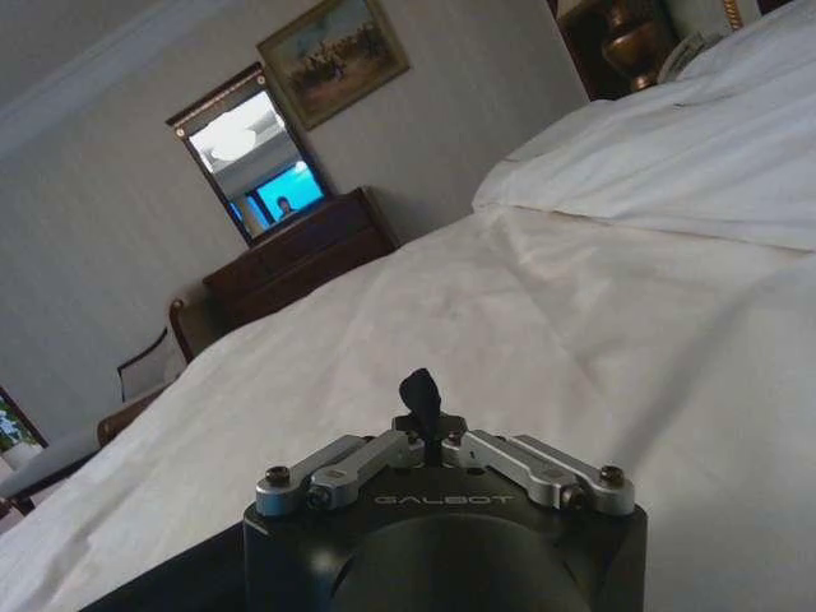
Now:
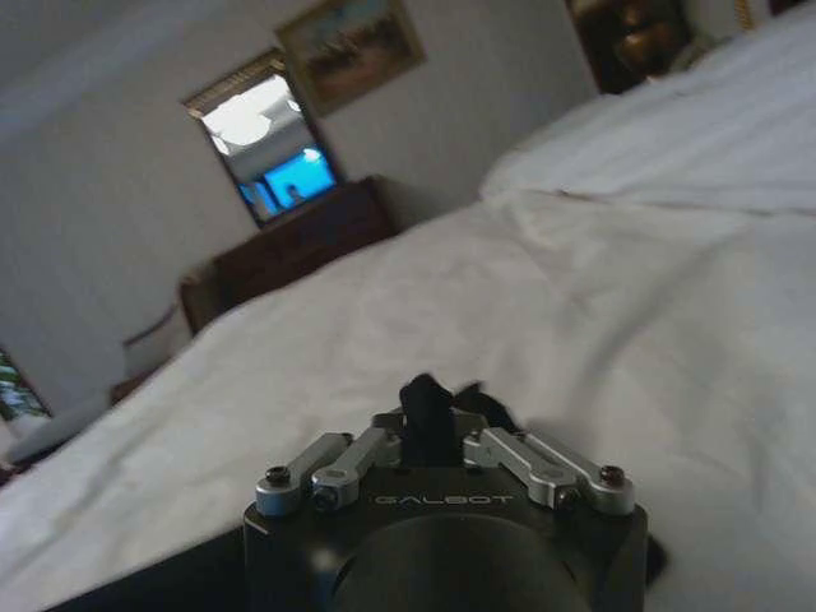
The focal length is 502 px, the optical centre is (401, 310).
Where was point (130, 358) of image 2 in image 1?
[125, 383]
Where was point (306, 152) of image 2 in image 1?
[295, 164]
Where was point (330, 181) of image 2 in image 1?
[320, 193]
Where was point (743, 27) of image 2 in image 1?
[734, 25]
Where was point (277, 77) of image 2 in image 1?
[262, 91]
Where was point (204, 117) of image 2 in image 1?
[191, 137]
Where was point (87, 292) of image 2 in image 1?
[78, 317]
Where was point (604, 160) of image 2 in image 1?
[603, 178]
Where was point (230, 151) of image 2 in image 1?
[218, 167]
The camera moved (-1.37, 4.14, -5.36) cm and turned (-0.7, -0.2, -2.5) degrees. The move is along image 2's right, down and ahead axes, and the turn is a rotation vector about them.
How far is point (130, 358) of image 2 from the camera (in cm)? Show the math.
In image 1: (125, 383)
Lens distortion: small
With the camera's turn undone = (125, 383) rotated by (0.7, 0.2, 2.5) degrees = (125, 365)
Parallax in y = 365 − 358 = 7 px, too small to triangulate
Estimated depth ≈ 384.6 cm
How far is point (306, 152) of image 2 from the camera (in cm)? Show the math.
In image 1: (295, 164)
Lens distortion: small
With the camera's turn undone = (295, 164) rotated by (0.7, 0.2, 2.5) degrees = (303, 153)
Parallax in x = 303 − 306 = -3 px, too small to triangulate
Estimated depth ≈ 343.9 cm
